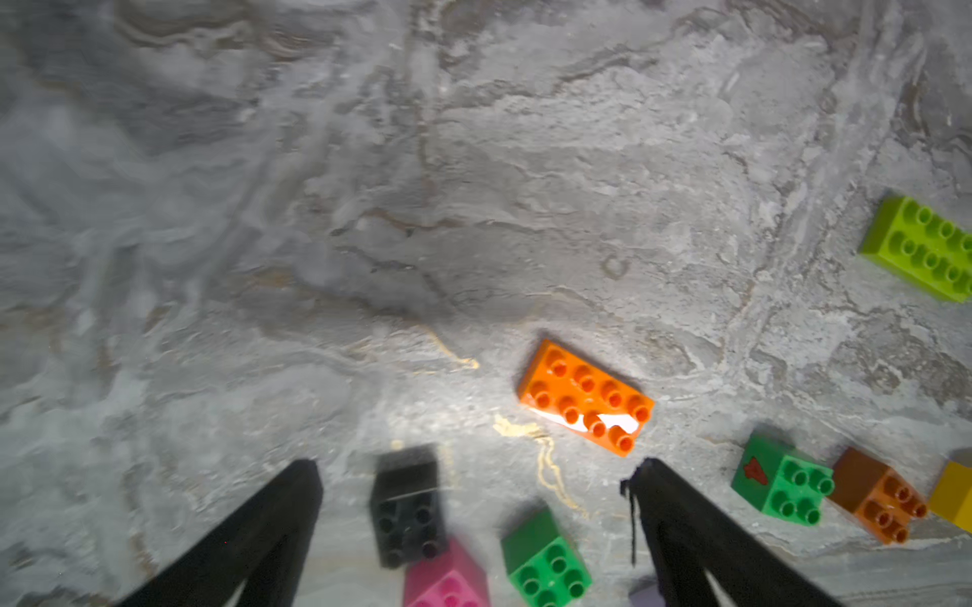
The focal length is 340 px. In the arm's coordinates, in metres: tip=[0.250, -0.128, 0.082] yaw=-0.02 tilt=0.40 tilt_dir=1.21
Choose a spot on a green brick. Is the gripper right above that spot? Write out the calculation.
Green brick: at (548, 574)
Going straight down, the gripper lands at: (458, 380)
Error right in the image ≈ 0.041 m
Error up in the image ≈ -0.087 m
Image right, in the arm's axes = (cos(yaw), sin(yaw)) = (cos(-0.02), sin(-0.02)) = (1.000, -0.020)
Image up, in the arm's axes = (-sin(yaw), cos(yaw)) = (0.020, 1.000)
Move = error right × image right + error up × image up = 0.041 × (1.000, -0.020) + (-0.087) × (0.020, 1.000) = (0.039, -0.088) m
Goal = tip + move = (0.250, -0.128) + (0.039, -0.088) = (0.289, -0.216) m
Length of the move = √(0.039² + (-0.088)²) = 0.096 m
Lined up (within 0.02 m)? 0.096 ≥ 0.02, so no
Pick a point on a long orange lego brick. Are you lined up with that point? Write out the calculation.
Long orange lego brick: at (568, 390)
Going straight down, the gripper lands at: (458, 380)
Error right in the image ≈ 0.053 m
Error up in the image ≈ -0.004 m
Image right, in the arm's axes = (cos(yaw), sin(yaw)) = (cos(-0.02), sin(-0.02)) = (1.000, -0.020)
Image up, in the arm's axes = (-sin(yaw), cos(yaw)) = (0.020, 1.000)
Move = error right × image right + error up × image up = 0.053 × (1.000, -0.020) + (-0.004) × (0.020, 1.000) = (0.053, -0.005) m
Goal = tip + move = (0.250, -0.128) + (0.053, -0.005) = (0.303, -0.133) m
Length of the move = √(0.053² + (-0.005)²) = 0.053 m
Lined up (within 0.02 m)? 0.053 ≥ 0.02, so no
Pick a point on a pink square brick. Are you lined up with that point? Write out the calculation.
Pink square brick: at (447, 580)
Going straight down, the gripper lands at: (458, 380)
Error right in the image ≈ -0.008 m
Error up in the image ≈ -0.090 m
Image right, in the arm's axes = (cos(yaw), sin(yaw)) = (cos(-0.02), sin(-0.02)) = (1.000, -0.020)
Image up, in the arm's axes = (-sin(yaw), cos(yaw)) = (0.020, 1.000)
Move = error right × image right + error up × image up = -0.008 × (1.000, -0.020) + (-0.090) × (0.020, 1.000) = (-0.010, -0.090) m
Goal = tip + move = (0.250, -0.128) + (-0.010, -0.090) = (0.240, -0.218) m
Length of the move = √((-0.010)² + (-0.090)²) = 0.091 m
Lined up (within 0.02 m)? 0.091 ≥ 0.02, so no
